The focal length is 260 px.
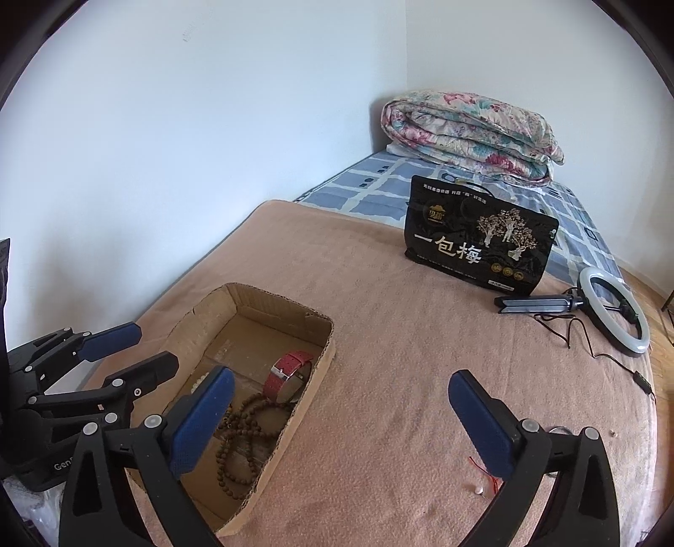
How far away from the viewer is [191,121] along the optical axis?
0.325 m

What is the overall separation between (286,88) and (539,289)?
0.693 meters

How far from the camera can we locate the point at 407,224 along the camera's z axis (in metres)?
0.393

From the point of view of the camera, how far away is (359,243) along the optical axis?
0.469 meters

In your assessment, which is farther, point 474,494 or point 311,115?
point 311,115

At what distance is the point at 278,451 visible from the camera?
0.635 ft

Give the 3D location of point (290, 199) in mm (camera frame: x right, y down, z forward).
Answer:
(-131, -249, 658)

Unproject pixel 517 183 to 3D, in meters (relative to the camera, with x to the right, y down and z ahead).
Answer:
(0.690, -0.423, 0.768)

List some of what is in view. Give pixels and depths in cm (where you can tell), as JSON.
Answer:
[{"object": "tiny white bead", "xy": [480, 490], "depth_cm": 17.5}, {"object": "black printed package", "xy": [476, 244], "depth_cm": 34.7}, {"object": "red watch strap", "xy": [288, 371], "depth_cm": 22.7}, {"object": "ring light", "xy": [619, 311]}]

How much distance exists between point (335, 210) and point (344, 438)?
498 millimetres

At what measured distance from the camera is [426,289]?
0.384 metres

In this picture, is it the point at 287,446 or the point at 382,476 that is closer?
the point at 382,476

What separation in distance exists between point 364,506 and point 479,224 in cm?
38.3

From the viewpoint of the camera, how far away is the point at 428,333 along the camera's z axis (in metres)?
0.327

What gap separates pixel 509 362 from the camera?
285 millimetres

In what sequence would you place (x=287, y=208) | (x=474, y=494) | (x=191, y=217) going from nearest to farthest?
(x=474, y=494)
(x=191, y=217)
(x=287, y=208)

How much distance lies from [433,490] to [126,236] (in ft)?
1.758

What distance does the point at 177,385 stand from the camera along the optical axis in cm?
26.4
